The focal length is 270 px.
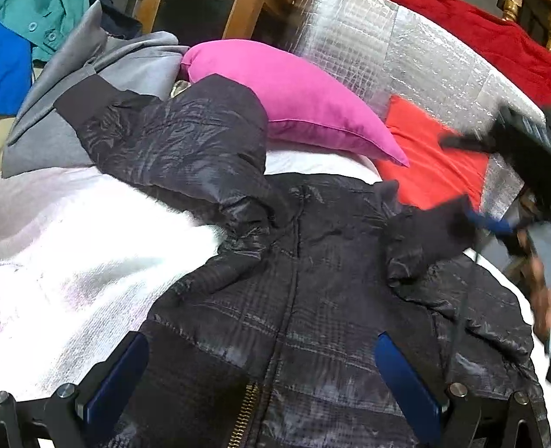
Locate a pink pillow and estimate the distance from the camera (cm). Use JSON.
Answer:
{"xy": [295, 98], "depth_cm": 35.8}

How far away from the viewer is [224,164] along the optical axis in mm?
247

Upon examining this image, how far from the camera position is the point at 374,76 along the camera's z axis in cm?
75.3

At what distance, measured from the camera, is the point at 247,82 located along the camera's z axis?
0.337m

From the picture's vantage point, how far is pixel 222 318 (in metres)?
0.183

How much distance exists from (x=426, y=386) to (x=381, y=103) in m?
0.923

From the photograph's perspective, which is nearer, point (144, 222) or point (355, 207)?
point (144, 222)

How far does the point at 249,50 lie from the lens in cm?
39.9

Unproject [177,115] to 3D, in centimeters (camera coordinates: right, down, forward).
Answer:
(-11.7, -13.8, 29.4)

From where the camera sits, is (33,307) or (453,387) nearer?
(453,387)

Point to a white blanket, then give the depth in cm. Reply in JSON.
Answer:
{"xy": [43, 271], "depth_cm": 17.3}

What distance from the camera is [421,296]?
0.268 meters

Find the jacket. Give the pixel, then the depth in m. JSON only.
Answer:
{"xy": [303, 328], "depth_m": 0.205}

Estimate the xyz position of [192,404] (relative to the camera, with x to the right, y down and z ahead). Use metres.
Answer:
(-0.049, 0.106, 0.126)

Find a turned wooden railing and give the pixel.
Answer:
[512,6]

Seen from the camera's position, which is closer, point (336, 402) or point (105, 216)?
point (336, 402)

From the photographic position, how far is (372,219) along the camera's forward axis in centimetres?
38.8

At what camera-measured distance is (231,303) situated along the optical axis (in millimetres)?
197

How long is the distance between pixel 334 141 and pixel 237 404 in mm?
409

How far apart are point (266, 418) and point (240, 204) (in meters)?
0.173

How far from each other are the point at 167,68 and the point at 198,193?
0.368m
